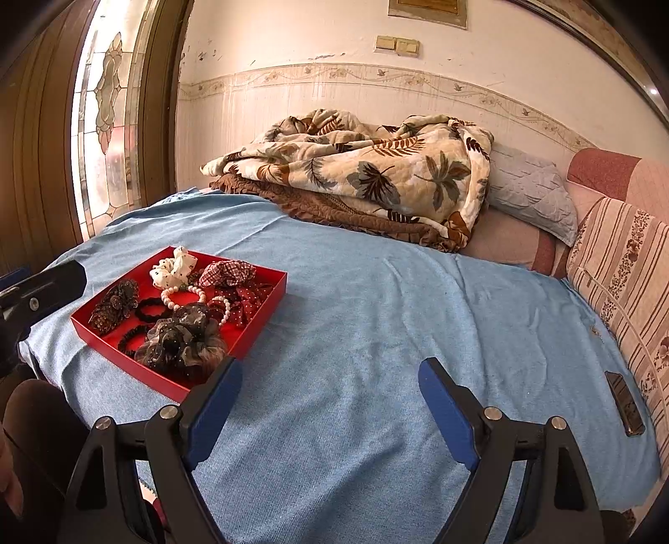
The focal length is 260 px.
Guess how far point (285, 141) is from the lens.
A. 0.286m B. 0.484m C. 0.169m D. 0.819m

D

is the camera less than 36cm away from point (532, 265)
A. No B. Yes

A

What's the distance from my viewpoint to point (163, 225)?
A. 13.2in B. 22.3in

B

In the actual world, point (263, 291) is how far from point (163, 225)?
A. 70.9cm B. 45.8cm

B

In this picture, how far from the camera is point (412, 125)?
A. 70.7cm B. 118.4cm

A

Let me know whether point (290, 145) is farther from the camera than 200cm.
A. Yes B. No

B

